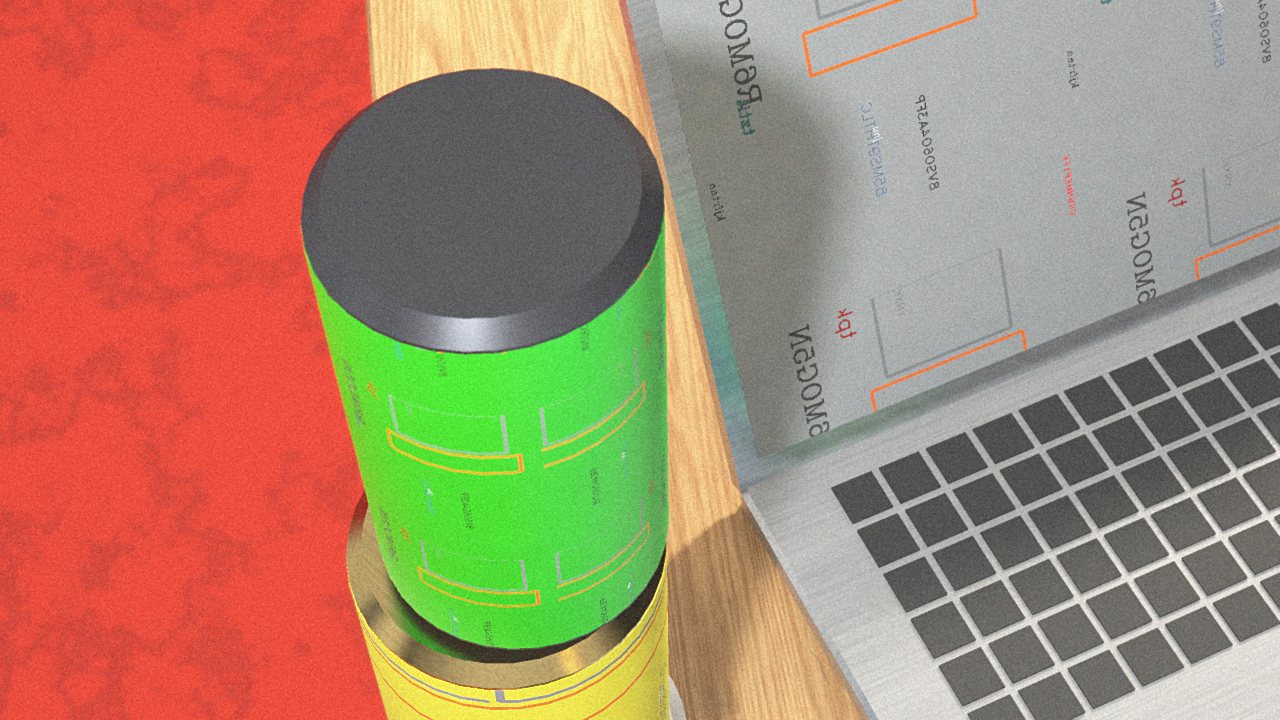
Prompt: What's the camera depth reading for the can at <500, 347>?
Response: 346 mm

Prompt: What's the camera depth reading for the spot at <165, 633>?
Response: 1490 mm

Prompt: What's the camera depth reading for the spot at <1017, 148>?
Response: 693 mm

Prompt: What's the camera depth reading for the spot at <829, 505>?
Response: 703 mm

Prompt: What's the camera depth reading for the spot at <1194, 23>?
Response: 700 mm

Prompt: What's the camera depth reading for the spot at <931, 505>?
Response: 701 mm

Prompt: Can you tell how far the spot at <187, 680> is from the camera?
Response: 1468 mm

